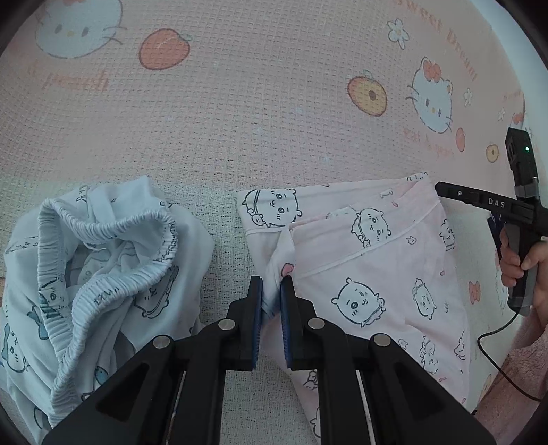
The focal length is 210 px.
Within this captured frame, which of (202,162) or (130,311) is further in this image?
(202,162)

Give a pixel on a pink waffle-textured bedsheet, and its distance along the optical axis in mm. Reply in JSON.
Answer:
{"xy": [239, 119], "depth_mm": 190}

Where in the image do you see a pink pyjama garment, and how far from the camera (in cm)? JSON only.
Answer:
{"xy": [378, 268], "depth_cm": 17.9}

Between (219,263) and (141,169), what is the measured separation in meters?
0.108

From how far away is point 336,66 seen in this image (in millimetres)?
207

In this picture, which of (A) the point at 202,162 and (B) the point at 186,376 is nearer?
(B) the point at 186,376

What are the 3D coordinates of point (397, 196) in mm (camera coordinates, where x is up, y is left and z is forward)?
(30, -141, 216)

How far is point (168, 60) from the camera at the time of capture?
6.49 inches

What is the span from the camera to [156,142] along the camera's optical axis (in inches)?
6.65

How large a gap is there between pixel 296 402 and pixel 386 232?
174mm

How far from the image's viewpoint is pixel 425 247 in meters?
0.207

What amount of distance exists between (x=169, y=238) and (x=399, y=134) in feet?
1.034

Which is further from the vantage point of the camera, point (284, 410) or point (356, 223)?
point (356, 223)

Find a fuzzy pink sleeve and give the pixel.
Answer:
[524, 361]

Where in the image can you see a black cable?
(500, 371)

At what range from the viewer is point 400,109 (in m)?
0.256

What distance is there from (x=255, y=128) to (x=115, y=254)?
0.162 metres

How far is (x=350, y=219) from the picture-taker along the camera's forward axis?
19.0 centimetres

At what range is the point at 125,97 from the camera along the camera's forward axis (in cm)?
15.8

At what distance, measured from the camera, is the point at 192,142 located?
6.97 inches

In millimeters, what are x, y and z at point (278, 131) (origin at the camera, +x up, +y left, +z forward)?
(89, -4, 198)
